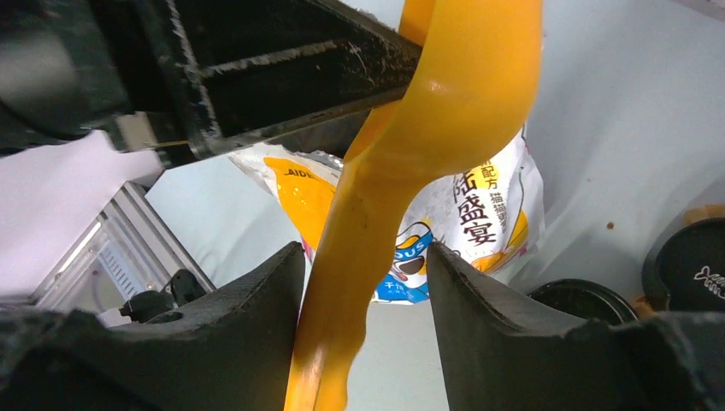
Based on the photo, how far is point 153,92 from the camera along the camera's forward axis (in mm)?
109

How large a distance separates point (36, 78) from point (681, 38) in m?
0.622

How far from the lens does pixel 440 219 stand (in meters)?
0.273

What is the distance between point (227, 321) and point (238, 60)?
0.082 meters

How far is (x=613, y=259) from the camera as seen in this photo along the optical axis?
16.69 inches

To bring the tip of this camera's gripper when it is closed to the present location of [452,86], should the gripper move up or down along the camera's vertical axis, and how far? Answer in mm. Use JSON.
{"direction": "up", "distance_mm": 50}

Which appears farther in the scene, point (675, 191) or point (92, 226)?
point (92, 226)

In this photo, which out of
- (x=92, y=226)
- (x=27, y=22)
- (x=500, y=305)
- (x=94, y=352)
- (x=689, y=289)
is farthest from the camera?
(x=92, y=226)

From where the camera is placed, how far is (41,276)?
2.185ft

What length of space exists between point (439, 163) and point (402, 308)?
0.398m

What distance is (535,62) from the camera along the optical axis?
10.0cm

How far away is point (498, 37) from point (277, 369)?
11.1 cm

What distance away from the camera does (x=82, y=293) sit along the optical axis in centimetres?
63.9

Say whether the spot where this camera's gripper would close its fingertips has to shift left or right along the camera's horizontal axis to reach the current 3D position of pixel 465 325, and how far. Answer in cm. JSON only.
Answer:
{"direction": "right", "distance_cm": 2.6}

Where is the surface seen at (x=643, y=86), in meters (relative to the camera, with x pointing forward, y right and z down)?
(0.453, 0.346, -0.148)

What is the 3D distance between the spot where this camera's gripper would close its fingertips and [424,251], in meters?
0.137

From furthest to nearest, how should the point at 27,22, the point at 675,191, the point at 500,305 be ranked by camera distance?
the point at 675,191, the point at 27,22, the point at 500,305

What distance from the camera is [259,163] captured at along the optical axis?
28.2 centimetres

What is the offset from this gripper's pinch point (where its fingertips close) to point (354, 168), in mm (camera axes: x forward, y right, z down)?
(-33, -3, -30)

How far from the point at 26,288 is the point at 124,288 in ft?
0.699

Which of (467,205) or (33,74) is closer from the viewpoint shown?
(33,74)

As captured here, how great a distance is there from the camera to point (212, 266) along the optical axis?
22.68 inches

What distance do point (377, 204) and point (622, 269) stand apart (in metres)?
0.427

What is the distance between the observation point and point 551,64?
491mm

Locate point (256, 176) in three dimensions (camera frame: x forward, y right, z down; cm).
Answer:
(29.7, -8.8, -2.3)

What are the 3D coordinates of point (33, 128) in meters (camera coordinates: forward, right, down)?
(0.120, -0.109, -0.025)

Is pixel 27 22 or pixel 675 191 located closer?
pixel 27 22
